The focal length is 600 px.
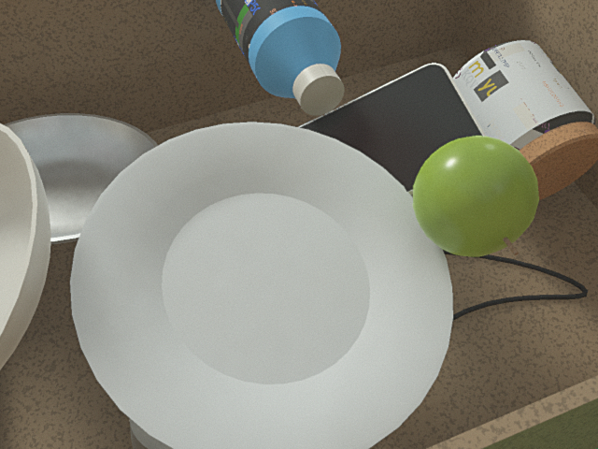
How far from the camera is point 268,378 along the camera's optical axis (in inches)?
11.56

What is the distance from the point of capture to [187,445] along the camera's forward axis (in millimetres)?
260

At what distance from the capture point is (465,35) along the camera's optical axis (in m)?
0.602

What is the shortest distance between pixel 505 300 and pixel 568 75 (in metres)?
0.191

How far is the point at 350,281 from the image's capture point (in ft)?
1.080

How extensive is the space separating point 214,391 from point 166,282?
0.063m

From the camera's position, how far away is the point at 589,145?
410mm

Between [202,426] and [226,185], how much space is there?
5.34 inches

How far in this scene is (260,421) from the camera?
0.903 ft

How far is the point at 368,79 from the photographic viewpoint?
59.8 centimetres

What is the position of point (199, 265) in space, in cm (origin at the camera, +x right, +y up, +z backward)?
(-5.3, -2.2, -31.8)

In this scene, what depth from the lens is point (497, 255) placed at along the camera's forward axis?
1.546 feet

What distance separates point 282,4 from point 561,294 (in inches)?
11.52

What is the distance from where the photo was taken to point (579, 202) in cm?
50.0

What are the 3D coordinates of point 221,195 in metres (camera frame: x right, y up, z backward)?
(-0.044, 0.016, -0.342)

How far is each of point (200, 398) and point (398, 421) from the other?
93 mm

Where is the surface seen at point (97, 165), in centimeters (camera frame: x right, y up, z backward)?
(-15.5, 4.6, -46.1)
